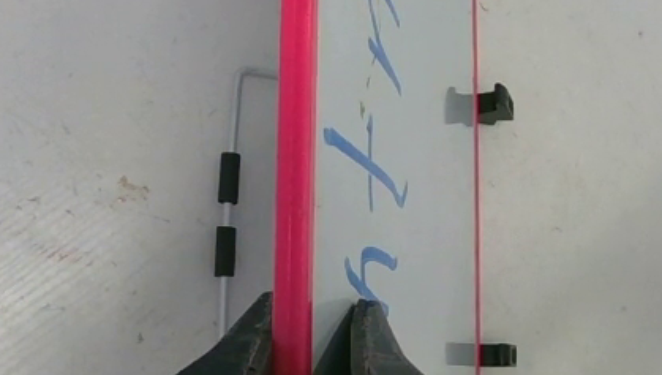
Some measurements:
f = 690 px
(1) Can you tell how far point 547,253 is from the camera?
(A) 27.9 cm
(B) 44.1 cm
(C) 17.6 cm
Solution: (B)
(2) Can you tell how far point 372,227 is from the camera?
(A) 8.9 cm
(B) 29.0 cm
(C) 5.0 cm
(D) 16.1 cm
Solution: (D)
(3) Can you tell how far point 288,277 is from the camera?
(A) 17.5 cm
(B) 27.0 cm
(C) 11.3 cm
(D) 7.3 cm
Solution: (C)
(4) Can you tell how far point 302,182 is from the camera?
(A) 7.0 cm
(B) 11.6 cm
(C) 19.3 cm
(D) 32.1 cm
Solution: (B)
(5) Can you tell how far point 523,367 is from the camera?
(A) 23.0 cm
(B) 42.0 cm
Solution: (B)
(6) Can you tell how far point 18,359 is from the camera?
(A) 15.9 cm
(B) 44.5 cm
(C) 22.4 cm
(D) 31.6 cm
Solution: (D)
